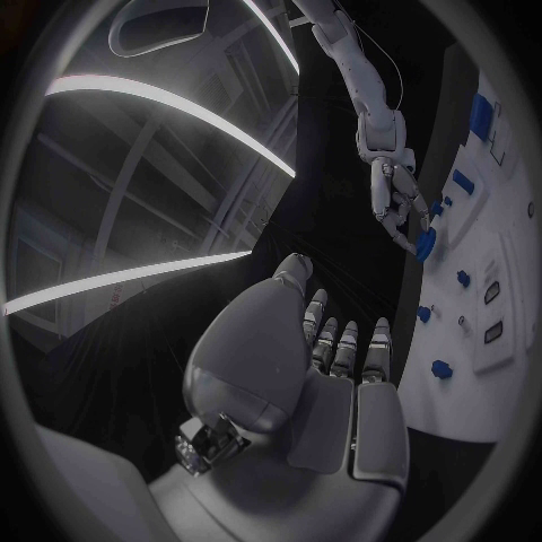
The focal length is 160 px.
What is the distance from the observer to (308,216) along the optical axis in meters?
1.39

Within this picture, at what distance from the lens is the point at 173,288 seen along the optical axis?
0.90 m

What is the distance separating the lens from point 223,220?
8.427 feet

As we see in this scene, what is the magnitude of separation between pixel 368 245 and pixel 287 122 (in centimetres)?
270.9

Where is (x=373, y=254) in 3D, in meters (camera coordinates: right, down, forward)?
(0.767, -0.111, 1.020)

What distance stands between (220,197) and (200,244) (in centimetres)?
74.8

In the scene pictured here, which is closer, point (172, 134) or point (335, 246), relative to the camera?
point (335, 246)

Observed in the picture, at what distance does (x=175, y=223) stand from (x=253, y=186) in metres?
1.48

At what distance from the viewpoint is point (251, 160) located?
2.46 meters

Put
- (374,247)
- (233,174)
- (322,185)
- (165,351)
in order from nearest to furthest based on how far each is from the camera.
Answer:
(165,351)
(374,247)
(322,185)
(233,174)

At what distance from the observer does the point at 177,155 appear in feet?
5.61

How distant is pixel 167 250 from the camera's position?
6.983 feet

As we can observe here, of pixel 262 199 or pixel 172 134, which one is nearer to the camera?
pixel 172 134

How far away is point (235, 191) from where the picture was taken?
2474mm

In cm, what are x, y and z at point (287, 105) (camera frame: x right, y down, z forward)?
(29.9, -269.1, 238.7)

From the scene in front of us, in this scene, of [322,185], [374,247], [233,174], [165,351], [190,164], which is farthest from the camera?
[233,174]

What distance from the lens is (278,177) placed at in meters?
3.01

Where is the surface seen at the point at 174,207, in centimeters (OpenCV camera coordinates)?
(-146.6, -78.6, 194.8)

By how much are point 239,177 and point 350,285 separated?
89.31 inches

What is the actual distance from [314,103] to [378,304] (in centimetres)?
150.5

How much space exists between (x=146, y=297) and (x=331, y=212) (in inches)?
58.92

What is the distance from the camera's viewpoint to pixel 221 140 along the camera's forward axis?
205.9cm
